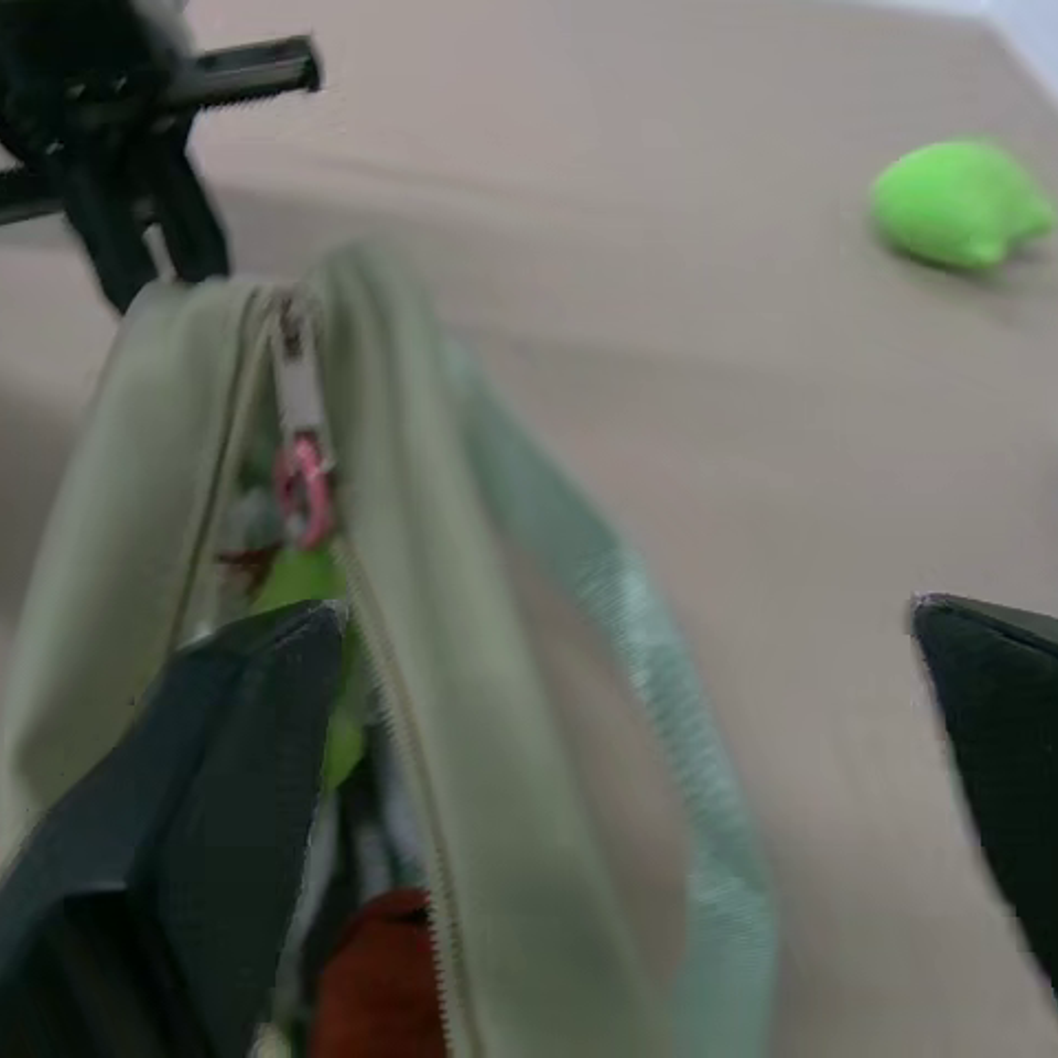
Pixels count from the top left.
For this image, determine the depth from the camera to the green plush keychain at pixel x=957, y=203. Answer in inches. 19.8
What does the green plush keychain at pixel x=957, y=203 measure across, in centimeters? 8.9
